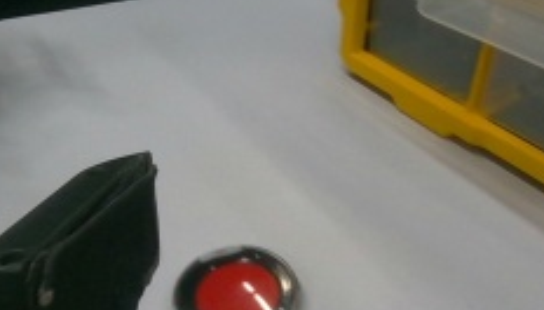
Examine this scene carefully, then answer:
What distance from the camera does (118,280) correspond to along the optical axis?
73 mm

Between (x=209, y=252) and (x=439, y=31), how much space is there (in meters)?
0.224

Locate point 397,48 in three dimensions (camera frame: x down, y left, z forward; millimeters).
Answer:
(-87, -102, 405)

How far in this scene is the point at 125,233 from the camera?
0.073m

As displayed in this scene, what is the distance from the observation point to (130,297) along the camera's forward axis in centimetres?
7.8

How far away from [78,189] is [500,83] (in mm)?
319

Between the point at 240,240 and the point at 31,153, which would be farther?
the point at 31,153

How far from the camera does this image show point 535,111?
0.314 m

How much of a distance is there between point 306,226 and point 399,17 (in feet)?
0.631

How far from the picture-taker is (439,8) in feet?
0.819

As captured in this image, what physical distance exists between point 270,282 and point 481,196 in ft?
0.510

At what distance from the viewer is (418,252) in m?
0.283

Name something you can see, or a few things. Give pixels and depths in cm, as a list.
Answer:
- disc (240, 297): 25.4 cm

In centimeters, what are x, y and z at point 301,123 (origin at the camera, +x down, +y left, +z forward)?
(-2.4, -2.3, 39.3)

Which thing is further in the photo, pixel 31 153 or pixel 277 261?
pixel 31 153

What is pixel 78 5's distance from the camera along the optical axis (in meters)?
0.617

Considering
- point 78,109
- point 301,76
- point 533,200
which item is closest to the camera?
point 533,200

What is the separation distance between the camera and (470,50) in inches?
13.49
